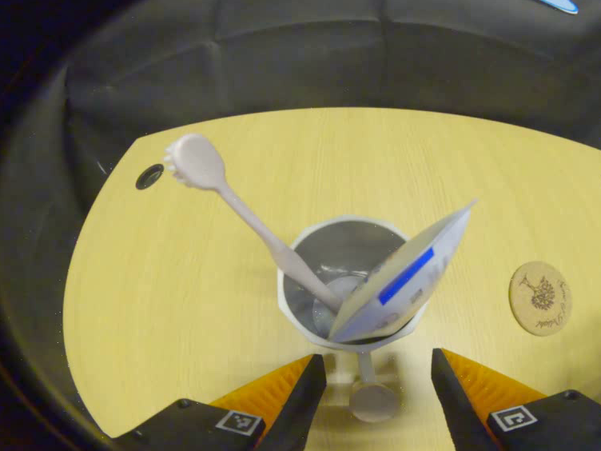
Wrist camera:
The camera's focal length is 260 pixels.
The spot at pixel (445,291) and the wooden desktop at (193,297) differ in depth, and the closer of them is the spot at pixel (445,291).
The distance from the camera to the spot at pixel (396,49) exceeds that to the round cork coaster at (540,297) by 170 mm.
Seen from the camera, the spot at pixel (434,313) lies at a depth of 200 mm.
